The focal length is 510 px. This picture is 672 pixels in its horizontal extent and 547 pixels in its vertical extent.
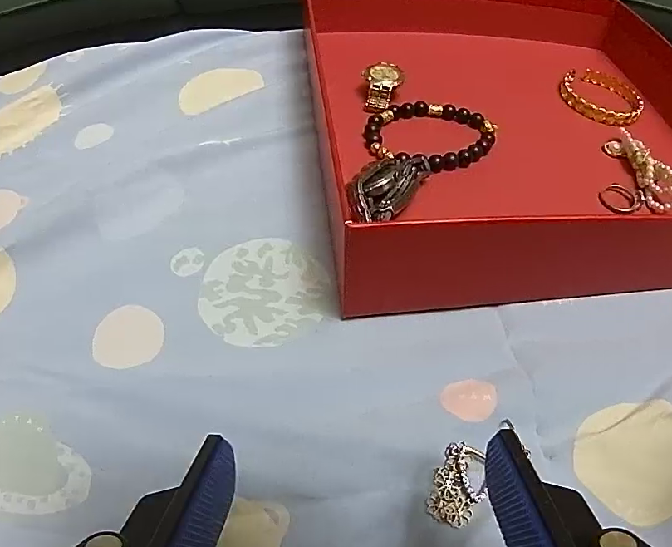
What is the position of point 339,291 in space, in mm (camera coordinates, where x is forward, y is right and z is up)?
(187, 1, -6)

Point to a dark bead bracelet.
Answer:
[431, 137]

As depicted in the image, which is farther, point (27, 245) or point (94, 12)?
point (94, 12)

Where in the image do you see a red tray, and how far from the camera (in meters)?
(568,266), 0.177 meters

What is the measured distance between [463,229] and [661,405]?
10.6 cm

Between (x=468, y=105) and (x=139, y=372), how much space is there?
226mm

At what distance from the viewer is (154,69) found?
0.306 meters

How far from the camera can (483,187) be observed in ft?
0.775

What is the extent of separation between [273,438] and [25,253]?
0.148 m

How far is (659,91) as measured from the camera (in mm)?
291

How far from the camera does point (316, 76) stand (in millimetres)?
231

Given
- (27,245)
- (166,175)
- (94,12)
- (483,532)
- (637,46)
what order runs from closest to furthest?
(483,532), (27,245), (166,175), (637,46), (94,12)

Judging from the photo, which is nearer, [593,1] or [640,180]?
[640,180]

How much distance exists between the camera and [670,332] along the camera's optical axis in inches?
7.31

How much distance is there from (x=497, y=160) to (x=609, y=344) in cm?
11.3

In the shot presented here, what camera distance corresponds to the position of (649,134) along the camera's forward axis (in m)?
0.278

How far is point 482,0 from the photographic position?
1.049 ft

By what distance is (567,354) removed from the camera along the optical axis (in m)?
0.179

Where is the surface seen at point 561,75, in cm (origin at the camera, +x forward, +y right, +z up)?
(31.6, 15.4, 14.1)
